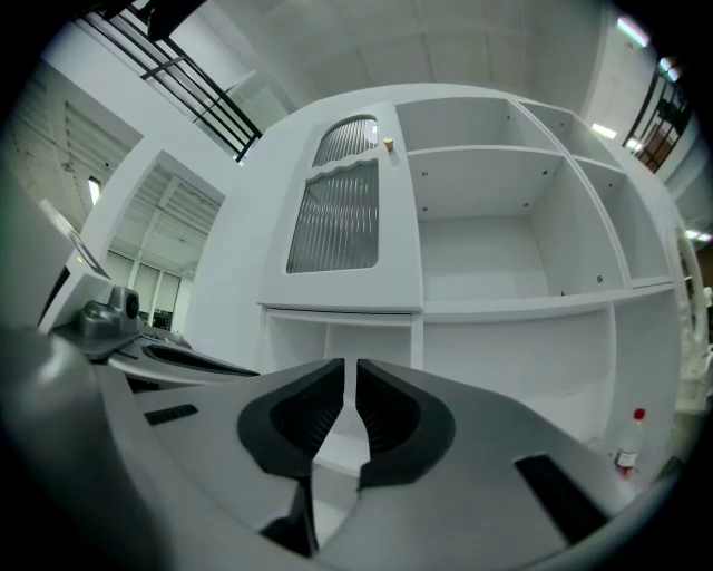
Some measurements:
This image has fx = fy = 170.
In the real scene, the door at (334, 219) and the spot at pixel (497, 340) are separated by 0.47 meters, point to point.
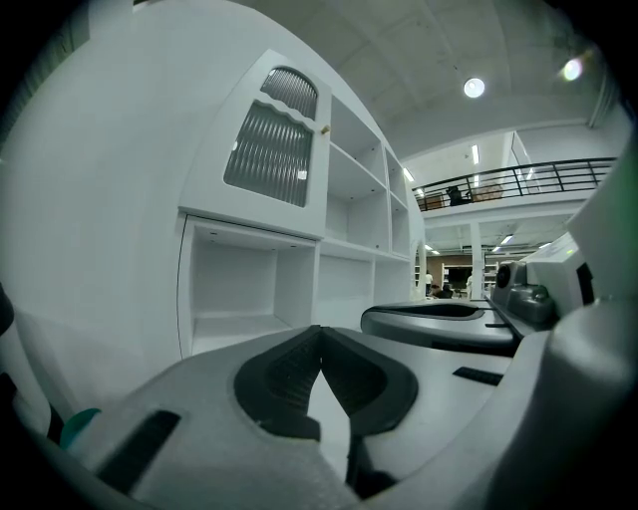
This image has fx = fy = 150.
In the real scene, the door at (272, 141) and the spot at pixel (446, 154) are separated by 6.12 meters, point to point.
